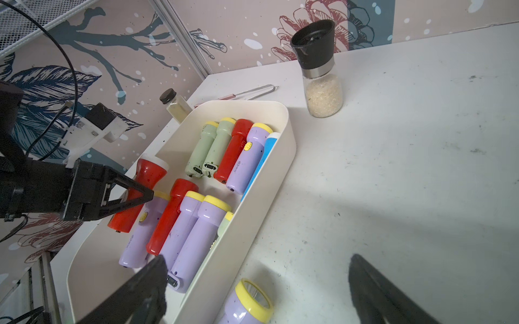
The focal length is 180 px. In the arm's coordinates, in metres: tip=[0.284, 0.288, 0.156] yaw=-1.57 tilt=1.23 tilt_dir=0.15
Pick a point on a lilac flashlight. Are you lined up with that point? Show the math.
Lilac flashlight: pixel (247, 305)
Where the gripper would land if lowered vertically: (312, 301)
Gap right in the image: about -0.056 m
Gap up in the image: about -0.005 m
Image right, in the arm's axes = (cos(yaw), sin(yaw)) = (cos(-1.57), sin(-1.57)) = (0.001, -1.000)
Image up, in the arm's axes = (-sin(yaw), cos(yaw)) = (1.000, 0.001)
Move = gap right * image right + gap up * image up = -0.056 * (0.001, -1.000) + (-0.005) * (1.000, 0.001) = (-0.005, 0.056) m
Goal = tip + move = (0.284, 0.288) + (-0.005, 0.056) = (0.279, 0.344) m
Length of the move = sqrt((-0.005)^2 + 0.056^2) = 0.056 m
Lined up (within 0.02 m)? 0.056 >= 0.02, so no
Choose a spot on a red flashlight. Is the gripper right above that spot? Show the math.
Red flashlight: pixel (144, 179)
Where the gripper would land if lowered vertically: (312, 301)
Gap right in the image: about -0.222 m
Gap up in the image: about 0.148 m
Image right, in the arm's axes = (cos(yaw), sin(yaw)) = (cos(-1.57), sin(-1.57)) = (0.001, -1.000)
Image up, in the arm's axes = (-sin(yaw), cos(yaw)) = (1.000, 0.001)
Move = gap right * image right + gap up * image up = -0.222 * (0.001, -1.000) + 0.148 * (1.000, 0.001) = (0.148, 0.222) m
Goal = tip + move = (0.284, 0.288) + (0.148, 0.222) = (0.432, 0.510) m
Length of the move = sqrt(0.148^2 + 0.222^2) = 0.267 m
Lined up (within 0.02 m)? 0.267 >= 0.02, so no
